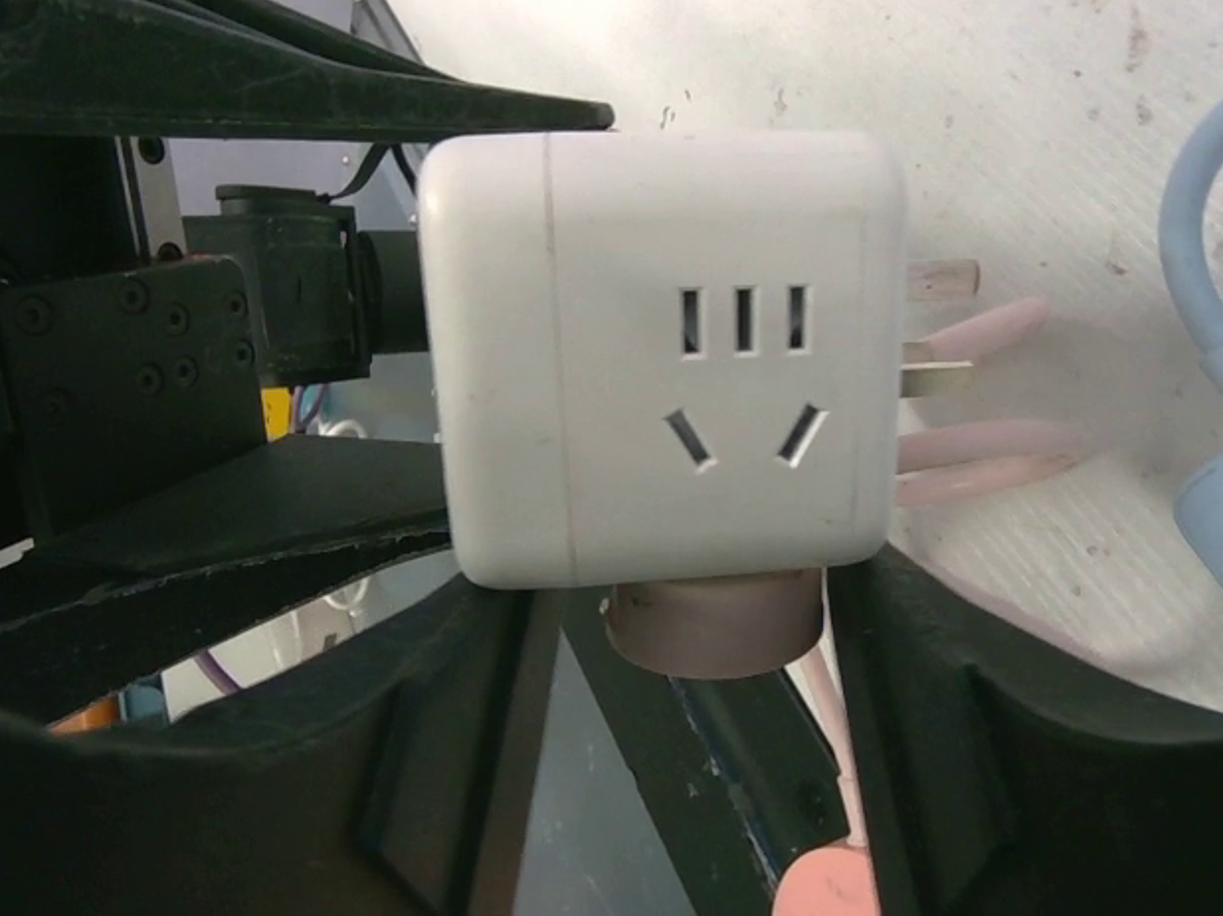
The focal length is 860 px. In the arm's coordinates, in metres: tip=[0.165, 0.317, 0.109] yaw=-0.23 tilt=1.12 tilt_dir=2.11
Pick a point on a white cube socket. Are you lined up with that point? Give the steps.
White cube socket: pixel (665, 272)
Spot straight below the gripper: (1034, 476)
Error right in the picture ≈ 0.035 m (measured parallel to the ground, though from here the point appears left of the landing spot)
Error up in the picture ≈ 0.045 m
Picture right, in the arm's axes = (cos(yaw), sin(yaw)) = (cos(-0.23), sin(-0.23)) = (0.974, -0.228)
Picture up, in the arm's axes = (-sin(yaw), cos(yaw)) = (0.228, 0.974)
Move = error right × picture right + error up × picture up = 0.035 × (0.974, -0.228) + 0.045 × (0.228, 0.974) = (0.044, 0.036) m
Target = tip + move = (0.165, 0.317) + (0.044, 0.036) = (0.209, 0.353) m
Distance to move = √(0.044² + 0.036²) = 0.057 m
Lined up (within 0.02 m)? 0.057 ≥ 0.02, so no
